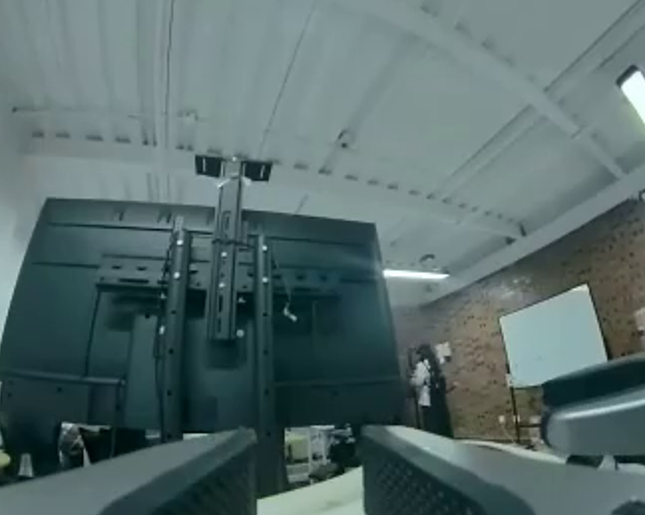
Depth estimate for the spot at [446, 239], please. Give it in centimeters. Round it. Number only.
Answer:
507
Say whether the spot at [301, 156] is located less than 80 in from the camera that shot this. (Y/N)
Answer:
N
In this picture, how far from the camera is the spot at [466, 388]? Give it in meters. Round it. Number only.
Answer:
5.09
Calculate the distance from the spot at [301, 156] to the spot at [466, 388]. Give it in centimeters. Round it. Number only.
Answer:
501
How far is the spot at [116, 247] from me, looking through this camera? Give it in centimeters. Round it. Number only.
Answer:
93
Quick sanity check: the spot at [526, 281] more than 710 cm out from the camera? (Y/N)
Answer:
N
